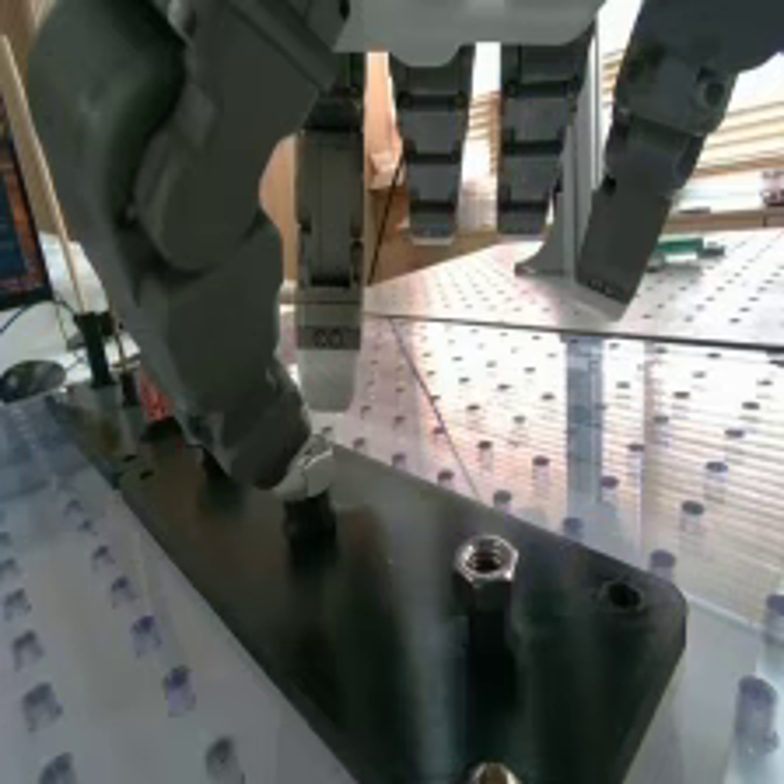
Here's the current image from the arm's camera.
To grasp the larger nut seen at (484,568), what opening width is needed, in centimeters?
It measures about 1.1 cm.
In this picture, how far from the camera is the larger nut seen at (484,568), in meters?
0.101 m, roughly.
